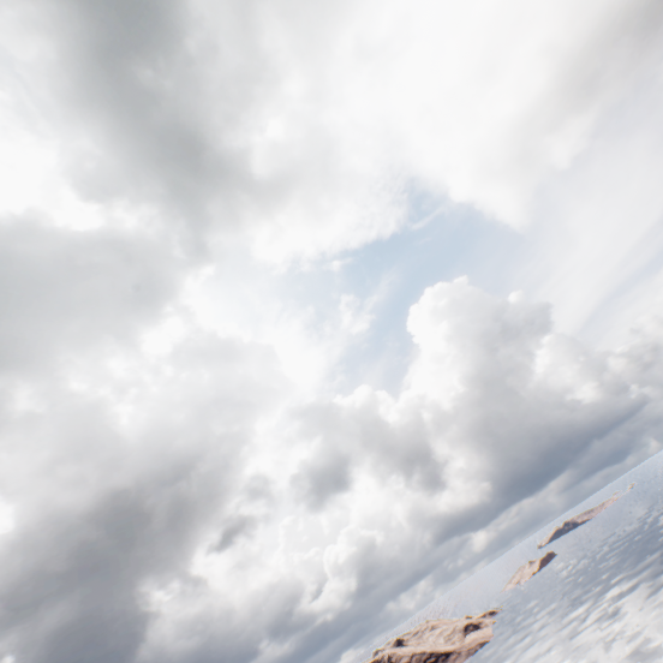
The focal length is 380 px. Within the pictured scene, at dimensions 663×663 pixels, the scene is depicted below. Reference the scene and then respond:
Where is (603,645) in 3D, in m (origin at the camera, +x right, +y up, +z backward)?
(40.44, -47.29, -59.56)

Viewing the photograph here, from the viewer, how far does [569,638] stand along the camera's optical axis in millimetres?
70808

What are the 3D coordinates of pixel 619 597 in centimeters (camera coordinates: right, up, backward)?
(5354, -5015, -7479)

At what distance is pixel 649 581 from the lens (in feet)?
238

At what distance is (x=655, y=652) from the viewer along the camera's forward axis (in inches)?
1924

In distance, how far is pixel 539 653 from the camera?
72.8 metres

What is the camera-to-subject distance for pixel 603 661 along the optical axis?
5496 cm

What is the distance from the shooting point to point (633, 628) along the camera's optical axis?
192 feet

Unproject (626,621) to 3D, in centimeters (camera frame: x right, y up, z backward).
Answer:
(4597, -4579, -6266)

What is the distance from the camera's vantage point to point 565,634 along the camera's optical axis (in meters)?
74.1

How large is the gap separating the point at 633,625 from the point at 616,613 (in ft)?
32.9

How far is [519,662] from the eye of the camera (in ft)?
247

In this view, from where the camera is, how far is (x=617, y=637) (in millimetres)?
59267
